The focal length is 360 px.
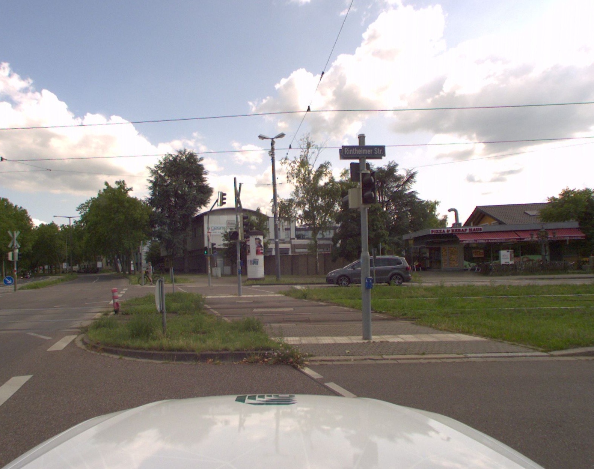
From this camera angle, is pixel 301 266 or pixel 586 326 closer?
pixel 586 326

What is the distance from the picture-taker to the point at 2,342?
6.62 m

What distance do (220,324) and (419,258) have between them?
32.7 m

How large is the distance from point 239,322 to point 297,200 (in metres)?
29.3

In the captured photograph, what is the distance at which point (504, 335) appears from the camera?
663 centimetres

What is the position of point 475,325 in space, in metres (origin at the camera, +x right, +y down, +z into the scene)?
(3.50, 1.82, 7.58)

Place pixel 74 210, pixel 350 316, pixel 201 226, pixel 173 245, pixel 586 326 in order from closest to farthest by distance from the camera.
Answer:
pixel 586 326
pixel 350 316
pixel 173 245
pixel 201 226
pixel 74 210

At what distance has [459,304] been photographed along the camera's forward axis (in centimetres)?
1159

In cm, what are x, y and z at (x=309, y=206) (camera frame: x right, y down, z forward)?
(104, -260, 3580)

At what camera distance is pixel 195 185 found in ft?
169

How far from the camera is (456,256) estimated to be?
35.5 metres

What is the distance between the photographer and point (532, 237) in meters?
32.4

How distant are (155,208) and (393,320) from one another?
161ft

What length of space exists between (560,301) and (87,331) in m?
13.4

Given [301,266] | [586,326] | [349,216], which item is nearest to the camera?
[586,326]

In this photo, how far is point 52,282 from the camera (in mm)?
34231

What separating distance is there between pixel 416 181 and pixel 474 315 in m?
58.4

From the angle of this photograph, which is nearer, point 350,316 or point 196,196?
point 350,316

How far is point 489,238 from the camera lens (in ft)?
107

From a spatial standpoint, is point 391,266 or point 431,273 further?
point 431,273

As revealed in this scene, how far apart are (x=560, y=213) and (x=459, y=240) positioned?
327 inches

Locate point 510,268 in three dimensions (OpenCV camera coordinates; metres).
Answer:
(16.16, 2.69, 29.68)

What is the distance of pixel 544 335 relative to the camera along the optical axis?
21.0 ft
